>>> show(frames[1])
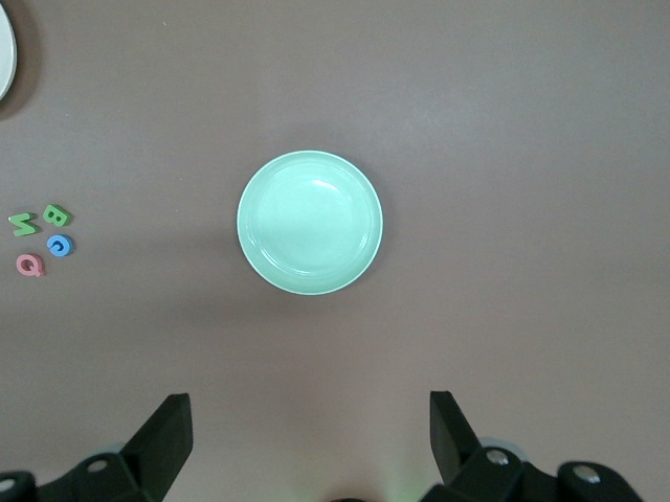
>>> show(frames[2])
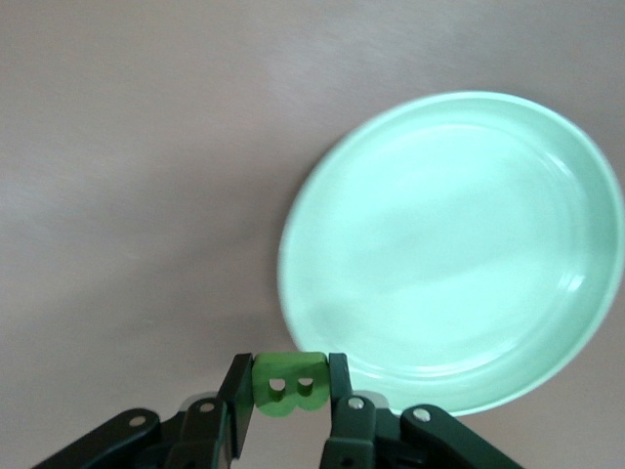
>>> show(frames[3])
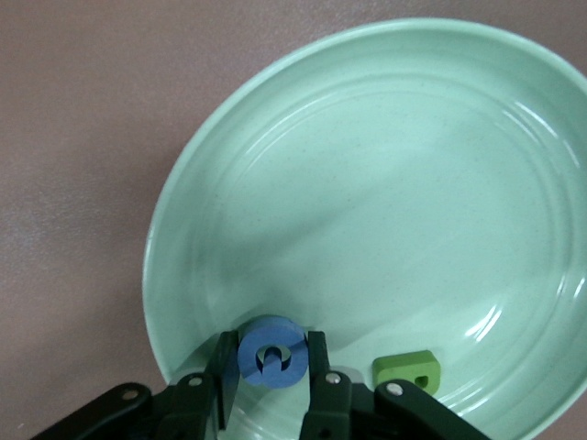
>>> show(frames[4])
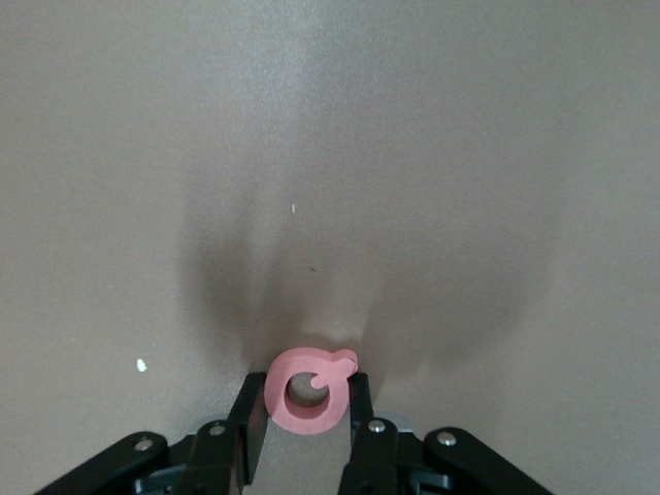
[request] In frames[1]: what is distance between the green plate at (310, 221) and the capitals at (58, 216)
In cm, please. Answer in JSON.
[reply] {"estimate_cm": 36.2}
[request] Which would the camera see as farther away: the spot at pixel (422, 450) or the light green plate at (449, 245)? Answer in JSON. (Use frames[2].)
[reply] {"estimate": "light green plate at (449, 245)"}
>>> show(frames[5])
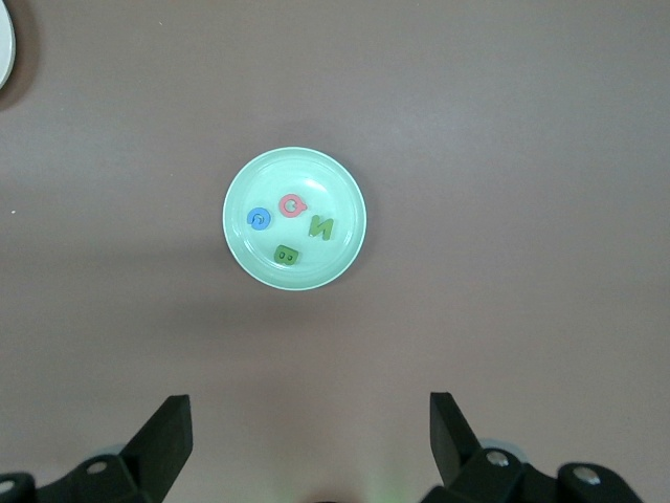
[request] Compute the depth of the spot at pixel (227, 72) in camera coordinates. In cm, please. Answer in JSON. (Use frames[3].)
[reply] {"estimate_cm": 13.6}
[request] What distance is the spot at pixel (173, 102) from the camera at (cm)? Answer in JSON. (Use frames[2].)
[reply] {"estimate_cm": 20.9}
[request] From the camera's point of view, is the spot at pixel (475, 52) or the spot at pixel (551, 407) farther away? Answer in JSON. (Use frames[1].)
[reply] {"estimate": "spot at pixel (551, 407)"}
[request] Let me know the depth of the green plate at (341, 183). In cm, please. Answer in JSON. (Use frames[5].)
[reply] {"estimate_cm": 56.5}
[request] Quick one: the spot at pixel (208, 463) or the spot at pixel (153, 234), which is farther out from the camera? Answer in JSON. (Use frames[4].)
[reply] {"estimate": "spot at pixel (153, 234)"}
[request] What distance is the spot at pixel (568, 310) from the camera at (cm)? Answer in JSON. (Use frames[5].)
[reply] {"estimate_cm": 59.5}
